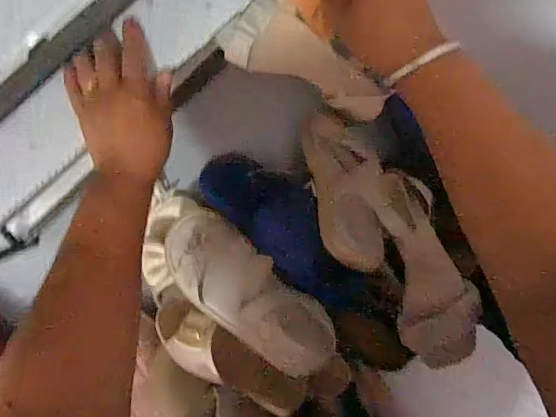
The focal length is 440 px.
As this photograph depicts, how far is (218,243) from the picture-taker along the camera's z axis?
540mm

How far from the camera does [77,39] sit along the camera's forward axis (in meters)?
0.255

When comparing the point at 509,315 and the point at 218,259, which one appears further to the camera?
the point at 218,259

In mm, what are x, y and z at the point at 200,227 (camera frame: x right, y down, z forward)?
(-103, 26, 570)

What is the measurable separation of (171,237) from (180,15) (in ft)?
0.892

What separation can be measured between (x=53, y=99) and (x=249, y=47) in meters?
0.255

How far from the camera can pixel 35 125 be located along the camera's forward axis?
41.8 centimetres

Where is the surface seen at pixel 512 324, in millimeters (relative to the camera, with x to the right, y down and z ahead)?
(168, 83, 318)

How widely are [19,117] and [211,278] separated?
0.883 ft

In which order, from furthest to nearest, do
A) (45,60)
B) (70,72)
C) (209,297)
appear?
(209,297)
(70,72)
(45,60)

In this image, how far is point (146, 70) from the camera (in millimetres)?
408

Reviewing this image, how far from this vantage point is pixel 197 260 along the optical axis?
0.530 meters

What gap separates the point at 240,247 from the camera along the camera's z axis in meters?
0.552

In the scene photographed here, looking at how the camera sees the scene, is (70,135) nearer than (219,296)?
Yes

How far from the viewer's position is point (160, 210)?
25.06 inches

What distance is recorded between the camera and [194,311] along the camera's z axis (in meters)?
0.558

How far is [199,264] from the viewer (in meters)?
0.531

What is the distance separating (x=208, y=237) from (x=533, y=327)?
0.352m

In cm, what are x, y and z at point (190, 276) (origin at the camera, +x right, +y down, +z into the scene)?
(-10.7, 8.3, 52.7)

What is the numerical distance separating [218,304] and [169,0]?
0.340 metres

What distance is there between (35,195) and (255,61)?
311 millimetres

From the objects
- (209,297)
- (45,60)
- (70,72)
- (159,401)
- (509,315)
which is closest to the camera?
(45,60)

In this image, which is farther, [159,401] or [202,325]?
[159,401]
